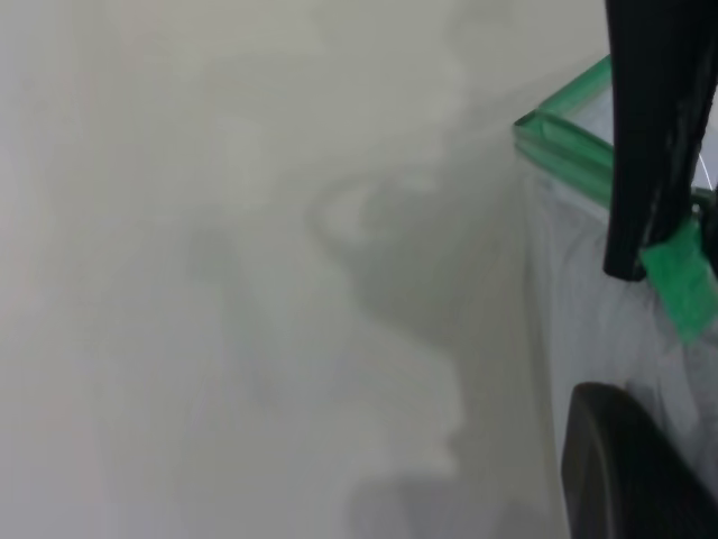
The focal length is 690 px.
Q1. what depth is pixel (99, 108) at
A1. 39 centimeters

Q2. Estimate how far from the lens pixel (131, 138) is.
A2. 38 centimeters

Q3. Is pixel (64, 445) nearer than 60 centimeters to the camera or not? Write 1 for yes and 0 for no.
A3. 1

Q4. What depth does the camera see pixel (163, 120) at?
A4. 38 centimeters

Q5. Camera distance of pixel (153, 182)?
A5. 37 centimeters

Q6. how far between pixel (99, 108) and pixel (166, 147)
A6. 5 centimeters

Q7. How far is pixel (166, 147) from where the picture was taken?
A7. 37 centimeters

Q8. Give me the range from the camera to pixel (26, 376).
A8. 33 centimeters

